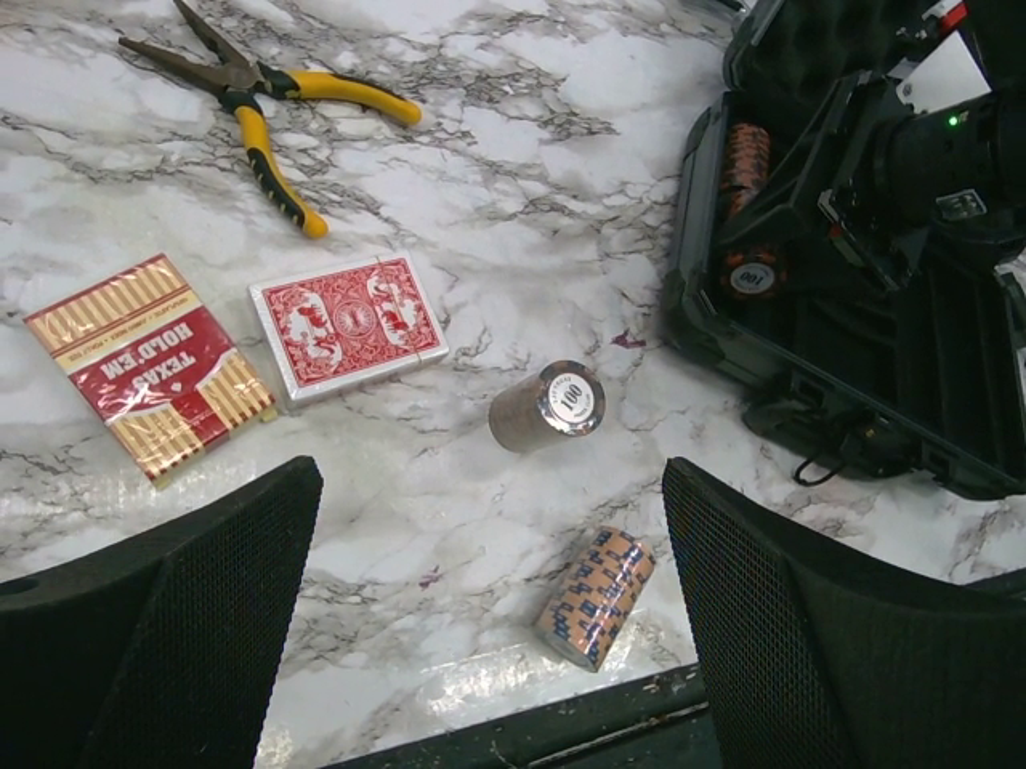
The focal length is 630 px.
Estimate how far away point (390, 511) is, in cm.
33.5
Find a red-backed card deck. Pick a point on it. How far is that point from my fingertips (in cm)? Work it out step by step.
Where the fingertips would meet: pixel (489, 472), depth ≈ 14.9 cm
Red-backed card deck: pixel (350, 324), depth ≈ 33.4 cm
Forward = object depth - fingertip depth = 33.4 - 14.9 = 18.5 cm
Right of the fingertips ≈ -8.3 cm
Down from the fingertips ≈ -5.5 cm
Total distance = sqrt(forward^2 + right^2 + down^2) = sqrt(18.5^2 + (-8.3)^2 + (-5.5)^2) = 21.0 cm
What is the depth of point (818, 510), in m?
0.458
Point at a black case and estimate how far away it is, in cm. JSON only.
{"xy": [892, 385], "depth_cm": 47.5}
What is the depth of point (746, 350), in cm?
39.2
